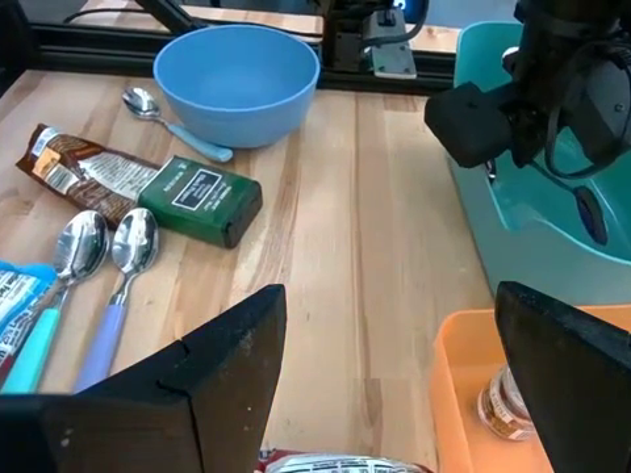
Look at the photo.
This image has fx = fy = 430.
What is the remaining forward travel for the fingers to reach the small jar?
105 mm
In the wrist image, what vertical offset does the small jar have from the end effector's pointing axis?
126 mm down
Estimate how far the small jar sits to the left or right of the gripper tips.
75 mm to the right
